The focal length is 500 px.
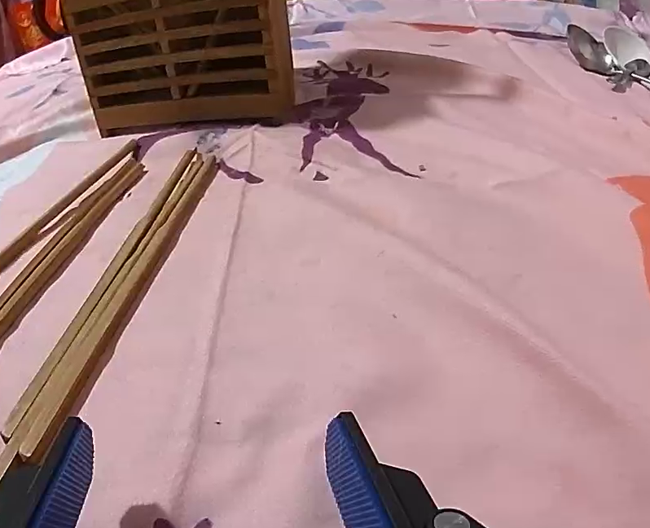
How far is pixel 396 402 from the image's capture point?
14.6 centimetres

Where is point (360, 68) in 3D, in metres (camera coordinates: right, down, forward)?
(0.036, -0.167, 0.411)

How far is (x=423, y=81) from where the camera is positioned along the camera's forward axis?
0.38 m

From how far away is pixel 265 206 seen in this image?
9.45 inches

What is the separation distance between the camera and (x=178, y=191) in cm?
25.6

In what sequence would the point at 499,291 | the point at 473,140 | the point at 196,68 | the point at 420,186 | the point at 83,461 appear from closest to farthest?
the point at 83,461
the point at 499,291
the point at 420,186
the point at 473,140
the point at 196,68

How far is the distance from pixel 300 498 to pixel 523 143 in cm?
24.2

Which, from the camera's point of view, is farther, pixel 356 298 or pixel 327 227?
pixel 327 227

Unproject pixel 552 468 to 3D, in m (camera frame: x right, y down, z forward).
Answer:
(0.068, 0.055, 0.124)

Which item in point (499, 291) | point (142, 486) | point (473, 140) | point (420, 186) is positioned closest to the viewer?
point (142, 486)

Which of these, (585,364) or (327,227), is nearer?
(585,364)

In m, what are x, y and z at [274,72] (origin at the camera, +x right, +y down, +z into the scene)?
(-0.028, -0.125, 0.312)

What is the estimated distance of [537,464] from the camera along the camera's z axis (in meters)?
0.13

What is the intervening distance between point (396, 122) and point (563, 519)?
0.839ft

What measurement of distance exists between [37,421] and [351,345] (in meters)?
0.11

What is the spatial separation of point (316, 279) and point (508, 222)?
0.10 metres

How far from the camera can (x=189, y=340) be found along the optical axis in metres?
0.17

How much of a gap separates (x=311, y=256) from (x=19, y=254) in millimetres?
151

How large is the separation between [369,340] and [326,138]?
0.17m

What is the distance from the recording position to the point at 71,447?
0.302 feet

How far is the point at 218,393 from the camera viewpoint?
152 mm

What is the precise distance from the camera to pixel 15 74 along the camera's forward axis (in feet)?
2.05

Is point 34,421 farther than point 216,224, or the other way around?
point 216,224
